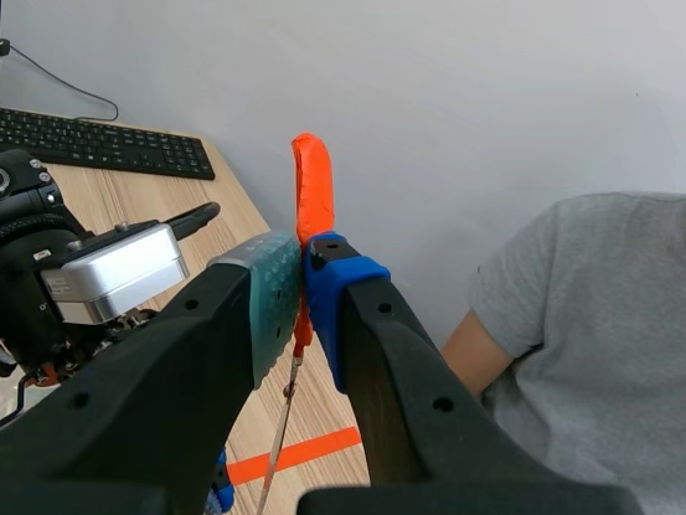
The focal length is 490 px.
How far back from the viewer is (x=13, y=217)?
250 mm

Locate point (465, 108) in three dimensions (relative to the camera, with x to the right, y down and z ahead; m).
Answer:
(0.214, -0.260, 0.835)

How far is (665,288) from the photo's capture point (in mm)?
570

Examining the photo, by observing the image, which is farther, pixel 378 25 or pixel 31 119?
pixel 378 25

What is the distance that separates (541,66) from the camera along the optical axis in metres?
0.78

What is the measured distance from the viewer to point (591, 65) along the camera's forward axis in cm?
77.0

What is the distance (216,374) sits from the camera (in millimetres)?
91

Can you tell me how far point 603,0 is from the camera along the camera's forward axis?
725 millimetres

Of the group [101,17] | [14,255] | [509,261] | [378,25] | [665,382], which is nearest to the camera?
[14,255]

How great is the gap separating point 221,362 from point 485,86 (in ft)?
2.72

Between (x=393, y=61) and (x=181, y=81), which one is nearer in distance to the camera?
(x=393, y=61)

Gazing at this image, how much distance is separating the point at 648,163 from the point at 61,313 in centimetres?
92.2

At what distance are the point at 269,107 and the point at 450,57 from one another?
0.34 metres

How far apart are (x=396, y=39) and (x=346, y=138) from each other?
0.633 feet

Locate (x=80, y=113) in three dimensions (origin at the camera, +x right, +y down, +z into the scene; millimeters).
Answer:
(-525, -287, 957)

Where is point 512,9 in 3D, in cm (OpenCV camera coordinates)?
(27.0, -39.5, 75.1)

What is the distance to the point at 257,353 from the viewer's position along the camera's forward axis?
0.11 metres

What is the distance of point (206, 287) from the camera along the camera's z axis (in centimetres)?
9.6

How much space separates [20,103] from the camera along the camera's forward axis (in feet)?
3.17

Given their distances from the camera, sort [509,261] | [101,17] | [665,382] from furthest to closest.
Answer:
[101,17]
[509,261]
[665,382]

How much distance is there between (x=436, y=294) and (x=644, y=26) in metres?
0.59

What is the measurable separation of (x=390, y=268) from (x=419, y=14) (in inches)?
19.05

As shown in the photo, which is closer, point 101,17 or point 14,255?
point 14,255
